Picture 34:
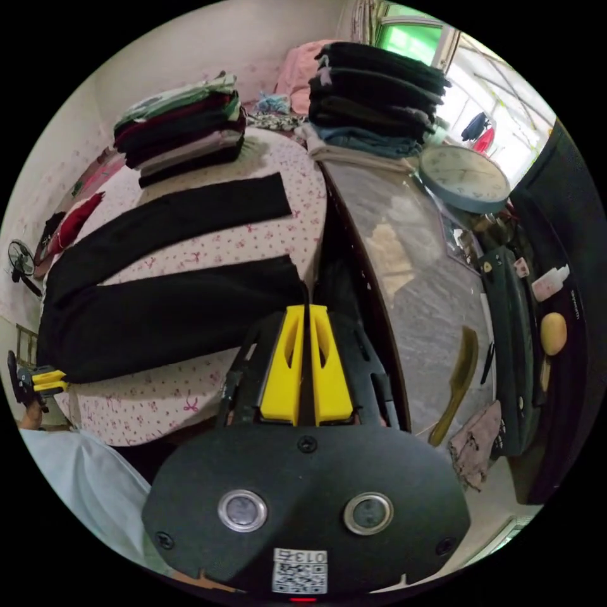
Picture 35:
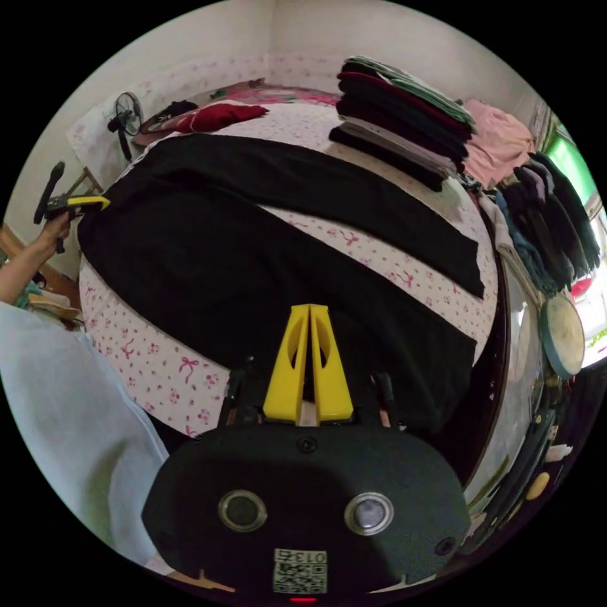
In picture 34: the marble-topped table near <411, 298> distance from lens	26.5 cm
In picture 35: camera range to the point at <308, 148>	32.6 cm
